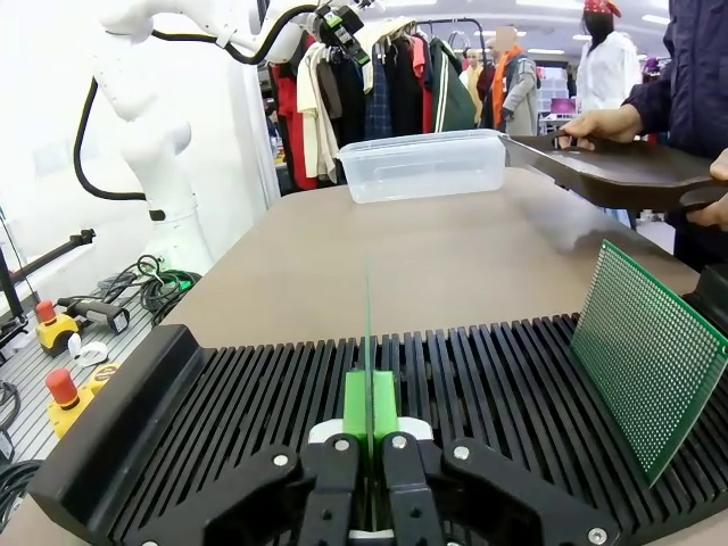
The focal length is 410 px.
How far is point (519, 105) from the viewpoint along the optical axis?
9.296 feet

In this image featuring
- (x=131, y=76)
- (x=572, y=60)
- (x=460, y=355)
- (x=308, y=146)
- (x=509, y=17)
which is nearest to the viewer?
(x=460, y=355)

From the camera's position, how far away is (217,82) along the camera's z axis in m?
1.728

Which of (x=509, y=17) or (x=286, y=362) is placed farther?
(x=509, y=17)

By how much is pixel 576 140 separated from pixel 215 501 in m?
0.708

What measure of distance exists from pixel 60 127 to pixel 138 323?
123.5cm

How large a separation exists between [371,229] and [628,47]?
2191 millimetres

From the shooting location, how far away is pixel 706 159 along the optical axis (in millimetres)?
405

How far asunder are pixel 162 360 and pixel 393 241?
356 mm

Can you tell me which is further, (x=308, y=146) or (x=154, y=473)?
(x=308, y=146)

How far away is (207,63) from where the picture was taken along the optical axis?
1688 millimetres

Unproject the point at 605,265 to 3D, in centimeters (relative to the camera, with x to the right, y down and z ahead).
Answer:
(14.1, -1.0, 21.1)

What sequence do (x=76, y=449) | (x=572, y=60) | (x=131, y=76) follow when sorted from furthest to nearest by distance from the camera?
(x=572, y=60), (x=131, y=76), (x=76, y=449)

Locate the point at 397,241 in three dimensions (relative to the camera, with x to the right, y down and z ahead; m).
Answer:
(0.044, -0.054, 0.543)

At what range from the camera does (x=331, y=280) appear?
452 millimetres

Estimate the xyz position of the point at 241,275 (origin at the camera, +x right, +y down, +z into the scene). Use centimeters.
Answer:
(-15.6, -0.8, 50.6)

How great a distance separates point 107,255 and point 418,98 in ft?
4.992

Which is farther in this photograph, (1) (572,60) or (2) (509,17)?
(1) (572,60)

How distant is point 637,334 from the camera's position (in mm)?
173

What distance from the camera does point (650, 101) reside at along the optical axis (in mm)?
519

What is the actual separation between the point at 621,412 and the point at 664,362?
41 millimetres

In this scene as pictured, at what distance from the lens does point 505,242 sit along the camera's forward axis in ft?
1.596

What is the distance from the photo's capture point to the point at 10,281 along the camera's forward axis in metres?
0.523
